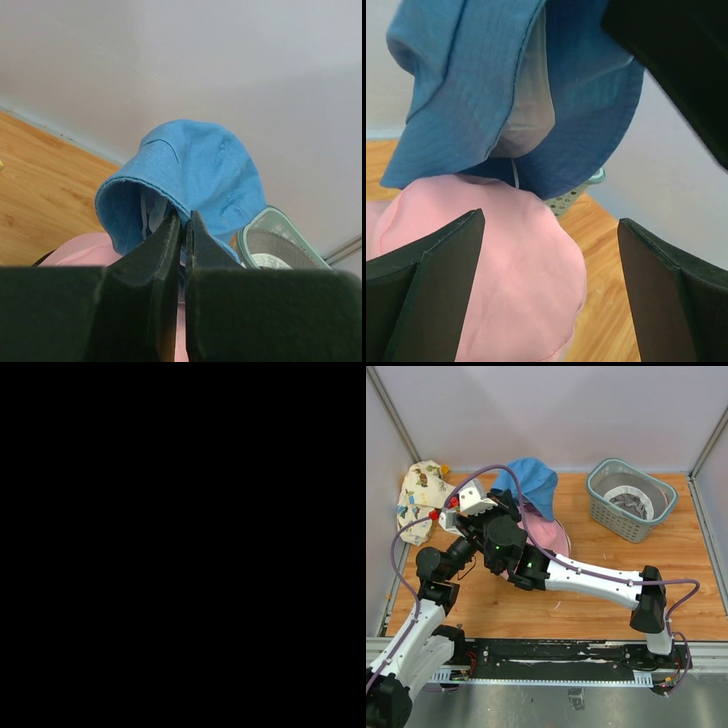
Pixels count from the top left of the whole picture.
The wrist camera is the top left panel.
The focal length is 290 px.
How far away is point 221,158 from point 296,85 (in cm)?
47.4

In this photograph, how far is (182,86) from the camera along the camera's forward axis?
61.1 centimetres

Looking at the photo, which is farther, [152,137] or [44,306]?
[152,137]

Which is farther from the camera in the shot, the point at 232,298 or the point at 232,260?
the point at 232,260

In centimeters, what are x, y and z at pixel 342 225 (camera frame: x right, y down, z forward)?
(47.7, 13.3, 83.9)

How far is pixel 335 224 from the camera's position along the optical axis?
2.754 feet

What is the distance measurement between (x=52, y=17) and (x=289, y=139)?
0.55m

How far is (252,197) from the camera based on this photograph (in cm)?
21.0

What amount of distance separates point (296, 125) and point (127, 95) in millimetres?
379

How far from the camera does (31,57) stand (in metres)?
0.60

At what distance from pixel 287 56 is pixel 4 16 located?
1.756 ft

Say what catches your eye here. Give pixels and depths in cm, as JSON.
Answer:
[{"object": "blue hat", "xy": [201, 173], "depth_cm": 18.7}]

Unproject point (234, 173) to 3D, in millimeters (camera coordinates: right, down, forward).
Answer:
(37, -5, 200)

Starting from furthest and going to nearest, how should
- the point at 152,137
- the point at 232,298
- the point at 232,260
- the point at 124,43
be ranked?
the point at 124,43
the point at 152,137
the point at 232,260
the point at 232,298

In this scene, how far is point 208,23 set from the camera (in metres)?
0.53

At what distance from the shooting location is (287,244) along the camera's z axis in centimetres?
64.9

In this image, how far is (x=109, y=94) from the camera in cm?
64.0

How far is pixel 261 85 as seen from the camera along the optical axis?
1.938ft
